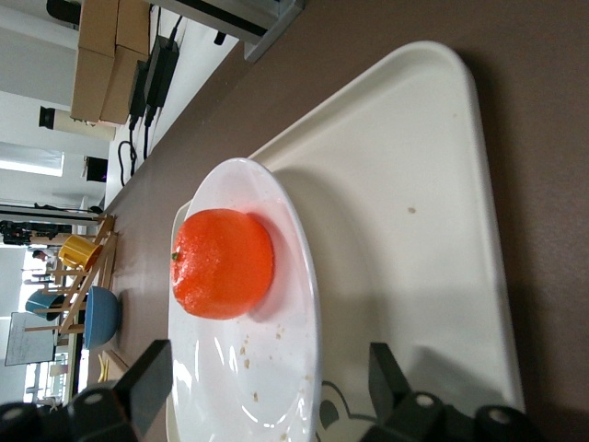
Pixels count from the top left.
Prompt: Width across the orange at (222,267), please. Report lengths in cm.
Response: 6.5 cm

